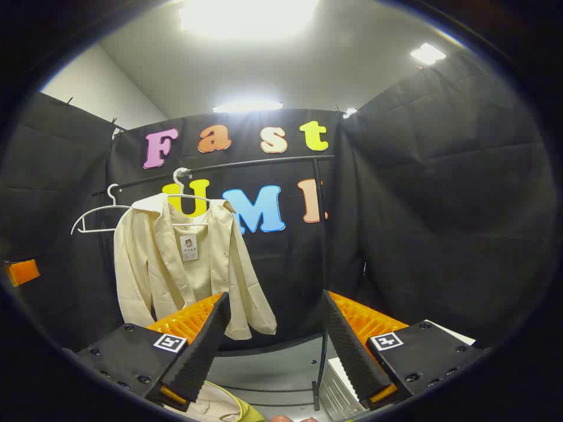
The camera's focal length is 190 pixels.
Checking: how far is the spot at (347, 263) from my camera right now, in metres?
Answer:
Somewhere near 1.143 metres.
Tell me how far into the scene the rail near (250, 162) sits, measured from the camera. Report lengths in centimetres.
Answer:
It's roughly 52.0 centimetres from the lens.
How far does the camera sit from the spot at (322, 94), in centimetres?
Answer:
Its depth is about 237.9 centimetres.
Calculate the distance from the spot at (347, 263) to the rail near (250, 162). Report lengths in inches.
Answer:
Straight line: 38.9 inches.
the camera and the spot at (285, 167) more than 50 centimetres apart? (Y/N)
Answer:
Y
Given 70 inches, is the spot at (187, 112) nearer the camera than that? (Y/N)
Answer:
N
